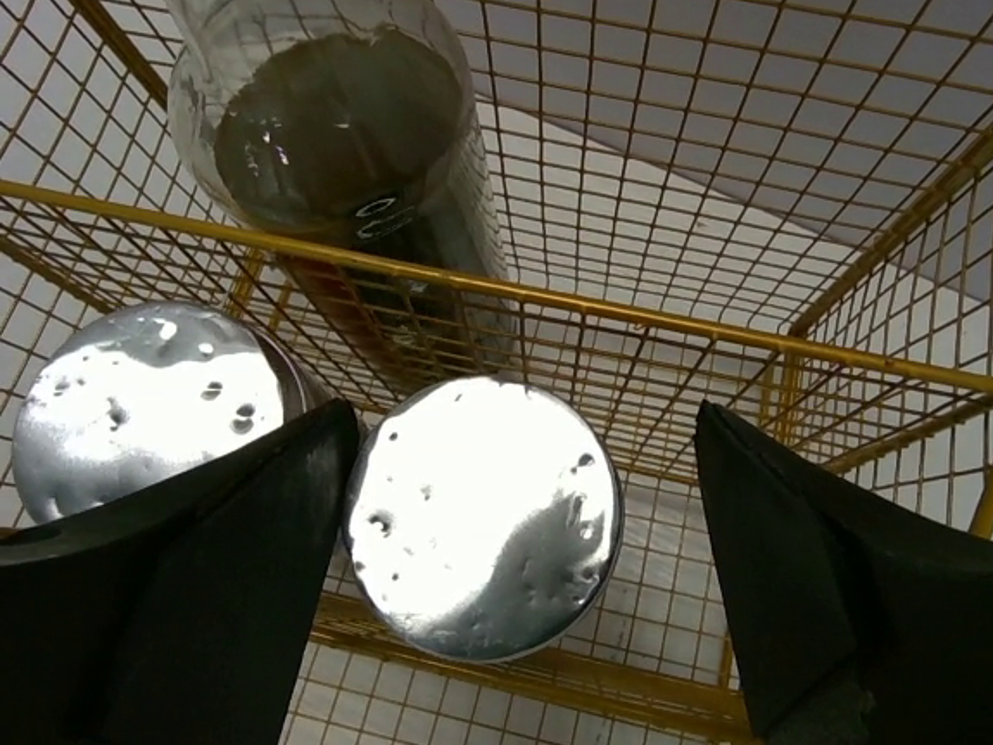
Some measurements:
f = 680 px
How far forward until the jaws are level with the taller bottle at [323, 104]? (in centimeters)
3.5
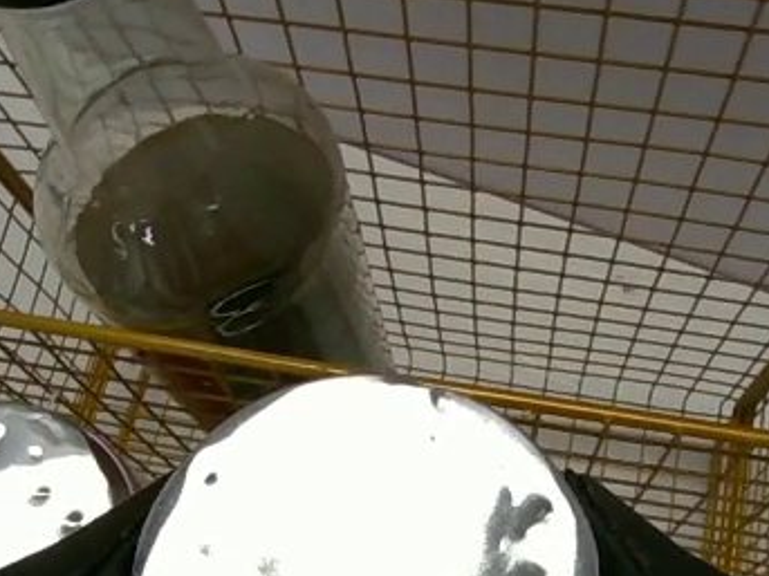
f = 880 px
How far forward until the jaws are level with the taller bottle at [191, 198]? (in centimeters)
5.1
